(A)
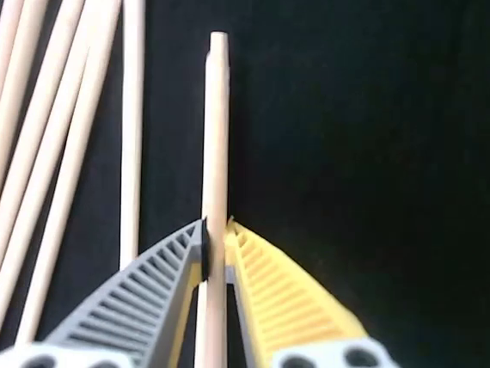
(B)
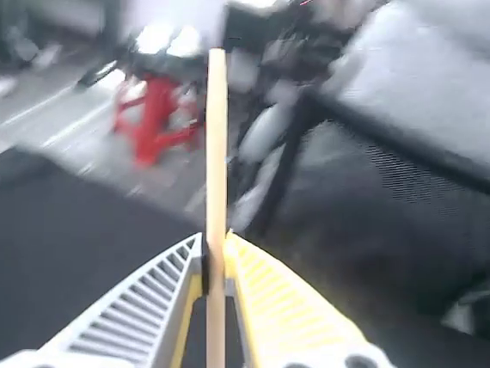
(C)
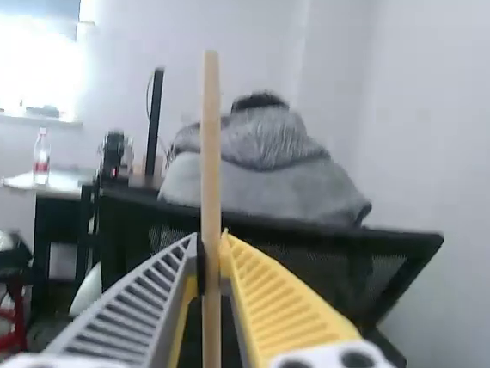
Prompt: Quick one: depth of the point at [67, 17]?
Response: 2.006m

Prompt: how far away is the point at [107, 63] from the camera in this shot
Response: 2.077m

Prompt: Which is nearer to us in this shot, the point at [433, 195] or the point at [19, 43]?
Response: The point at [433, 195]

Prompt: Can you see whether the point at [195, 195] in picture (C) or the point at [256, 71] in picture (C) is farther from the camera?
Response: The point at [256, 71] in picture (C)

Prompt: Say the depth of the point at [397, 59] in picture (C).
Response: 1.432m

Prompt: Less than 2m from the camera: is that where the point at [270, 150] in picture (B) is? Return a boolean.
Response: True

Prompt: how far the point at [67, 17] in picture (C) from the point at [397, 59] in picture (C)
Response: 1.645m

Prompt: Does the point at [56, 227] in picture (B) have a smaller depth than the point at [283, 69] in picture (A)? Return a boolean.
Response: False

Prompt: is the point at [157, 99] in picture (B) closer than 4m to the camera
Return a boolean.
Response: True

